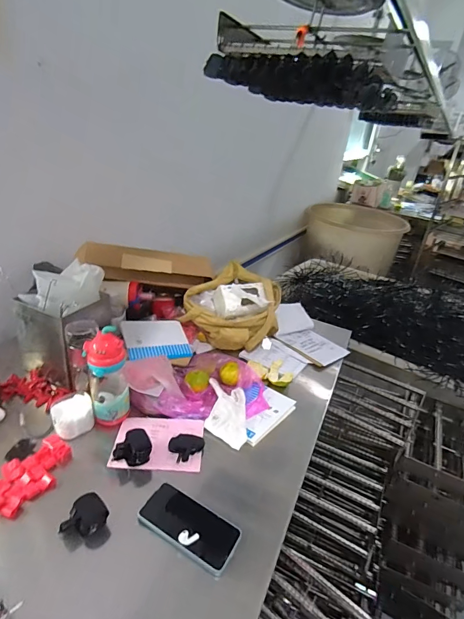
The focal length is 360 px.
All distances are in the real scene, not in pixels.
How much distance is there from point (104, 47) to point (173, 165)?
44.6 cm

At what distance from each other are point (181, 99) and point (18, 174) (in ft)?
2.211

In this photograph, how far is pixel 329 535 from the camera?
3.305 feet

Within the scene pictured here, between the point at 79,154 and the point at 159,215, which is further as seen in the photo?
the point at 159,215

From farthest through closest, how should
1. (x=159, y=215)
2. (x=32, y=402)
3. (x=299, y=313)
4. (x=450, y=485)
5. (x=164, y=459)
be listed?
(x=159, y=215), (x=299, y=313), (x=450, y=485), (x=32, y=402), (x=164, y=459)

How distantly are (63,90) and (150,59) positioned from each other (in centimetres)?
34.2

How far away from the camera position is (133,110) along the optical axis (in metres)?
1.223

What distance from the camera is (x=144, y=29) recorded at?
112.5 cm

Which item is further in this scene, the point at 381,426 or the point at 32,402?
the point at 381,426

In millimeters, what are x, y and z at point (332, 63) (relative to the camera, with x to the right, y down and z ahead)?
(158, -388, 570)

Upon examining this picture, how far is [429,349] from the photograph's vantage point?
1.307 metres

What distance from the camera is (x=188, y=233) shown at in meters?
1.598

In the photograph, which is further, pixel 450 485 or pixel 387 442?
pixel 387 442

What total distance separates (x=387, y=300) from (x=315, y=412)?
0.686 meters

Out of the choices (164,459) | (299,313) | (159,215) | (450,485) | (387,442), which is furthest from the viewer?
(159,215)

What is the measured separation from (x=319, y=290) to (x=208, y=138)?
2.563 feet

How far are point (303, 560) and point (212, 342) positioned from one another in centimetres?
64.2

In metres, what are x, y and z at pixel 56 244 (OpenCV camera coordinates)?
(-0.561, -0.207, 1.156)

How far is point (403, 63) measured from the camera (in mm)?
679

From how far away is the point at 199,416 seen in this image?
31.54 inches

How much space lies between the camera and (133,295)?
1.006 metres

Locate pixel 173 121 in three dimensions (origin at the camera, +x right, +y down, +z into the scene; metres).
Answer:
(-0.218, -0.701, 1.348)

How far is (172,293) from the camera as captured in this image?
116.1cm
